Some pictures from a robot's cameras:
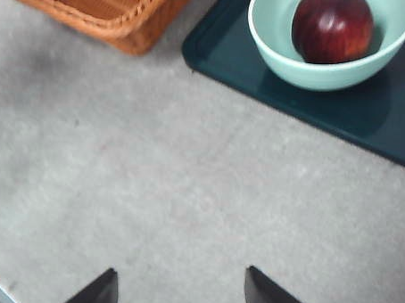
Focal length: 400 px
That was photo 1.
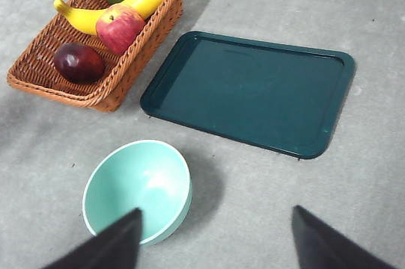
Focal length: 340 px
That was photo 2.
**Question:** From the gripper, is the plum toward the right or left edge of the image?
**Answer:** left

